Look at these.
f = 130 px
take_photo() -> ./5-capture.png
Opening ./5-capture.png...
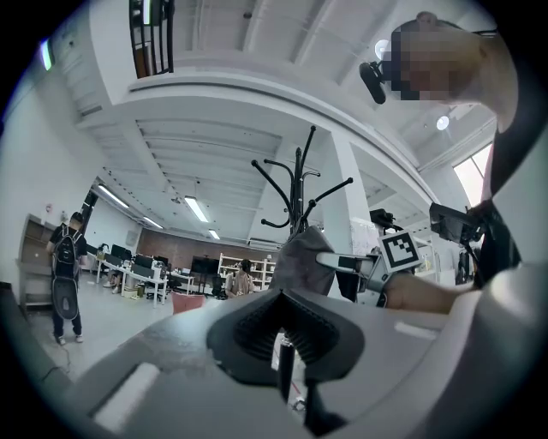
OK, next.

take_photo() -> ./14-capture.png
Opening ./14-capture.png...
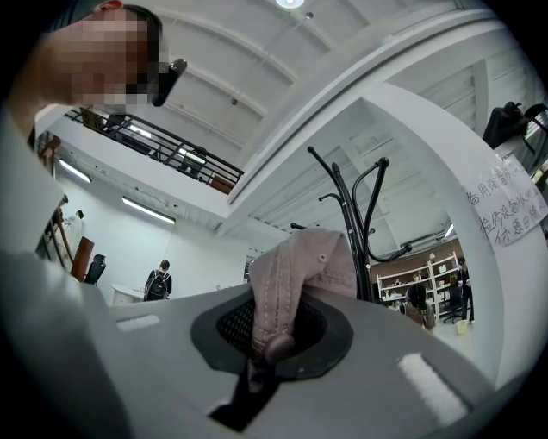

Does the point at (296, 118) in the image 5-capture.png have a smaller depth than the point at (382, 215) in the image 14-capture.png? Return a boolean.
True
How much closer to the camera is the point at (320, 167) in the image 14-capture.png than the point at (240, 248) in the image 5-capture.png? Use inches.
129.6 inches
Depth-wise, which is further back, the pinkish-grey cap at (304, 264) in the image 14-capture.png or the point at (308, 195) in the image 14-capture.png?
The point at (308, 195) in the image 14-capture.png
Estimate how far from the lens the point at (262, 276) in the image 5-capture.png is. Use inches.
181.5 inches
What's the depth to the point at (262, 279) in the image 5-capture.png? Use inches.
181.7 inches
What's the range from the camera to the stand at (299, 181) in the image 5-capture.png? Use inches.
18.7 inches
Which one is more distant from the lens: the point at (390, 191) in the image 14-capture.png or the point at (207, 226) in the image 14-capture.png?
The point at (207, 226) in the image 14-capture.png
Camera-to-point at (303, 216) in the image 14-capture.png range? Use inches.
92.9 inches
